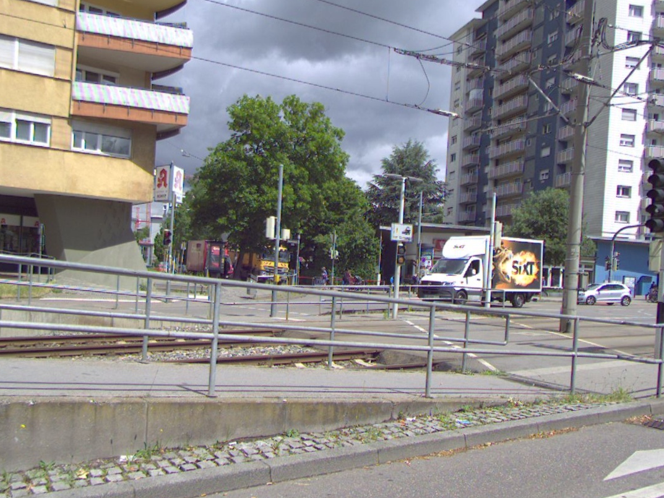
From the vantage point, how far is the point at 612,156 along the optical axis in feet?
237

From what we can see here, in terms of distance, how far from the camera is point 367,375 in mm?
6939

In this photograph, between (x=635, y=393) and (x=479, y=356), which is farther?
(x=479, y=356)

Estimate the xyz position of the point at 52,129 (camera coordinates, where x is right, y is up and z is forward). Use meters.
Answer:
(-11.46, 4.72, 24.09)

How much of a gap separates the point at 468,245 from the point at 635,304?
1052 cm

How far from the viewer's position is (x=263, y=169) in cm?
3749

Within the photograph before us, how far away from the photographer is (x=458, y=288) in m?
27.1

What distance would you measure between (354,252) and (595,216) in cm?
2849

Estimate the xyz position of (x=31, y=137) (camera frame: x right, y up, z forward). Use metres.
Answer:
(-12.19, 4.36, 23.72)

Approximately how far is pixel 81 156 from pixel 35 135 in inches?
76.0

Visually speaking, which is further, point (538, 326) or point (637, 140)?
point (637, 140)

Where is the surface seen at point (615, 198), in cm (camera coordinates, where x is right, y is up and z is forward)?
(3135, 530, 7233)

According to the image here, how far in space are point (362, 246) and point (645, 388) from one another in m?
55.6

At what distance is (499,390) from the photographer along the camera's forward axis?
691 centimetres

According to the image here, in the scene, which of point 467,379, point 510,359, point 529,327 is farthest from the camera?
point 529,327

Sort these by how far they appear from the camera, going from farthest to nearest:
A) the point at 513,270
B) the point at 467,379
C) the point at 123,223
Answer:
the point at 513,270
the point at 123,223
the point at 467,379

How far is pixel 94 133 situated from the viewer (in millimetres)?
25151

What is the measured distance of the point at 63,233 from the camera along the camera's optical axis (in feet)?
83.6

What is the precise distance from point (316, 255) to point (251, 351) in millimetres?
56391

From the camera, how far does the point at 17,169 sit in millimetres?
23304

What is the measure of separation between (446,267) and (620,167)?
53141 mm

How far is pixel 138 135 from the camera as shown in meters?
26.1

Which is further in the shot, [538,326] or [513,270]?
[513,270]
